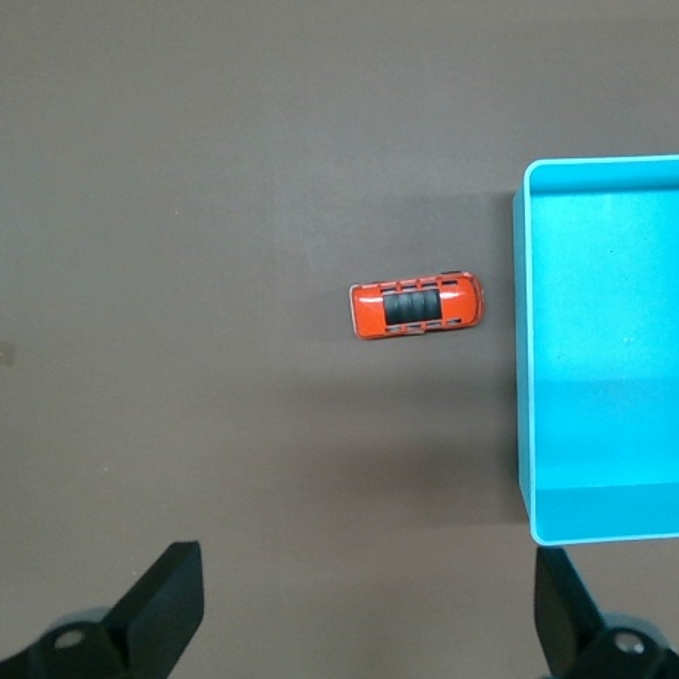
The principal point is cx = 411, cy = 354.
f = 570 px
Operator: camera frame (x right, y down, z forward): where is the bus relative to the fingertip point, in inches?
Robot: 0.6, -4.0, 13.3
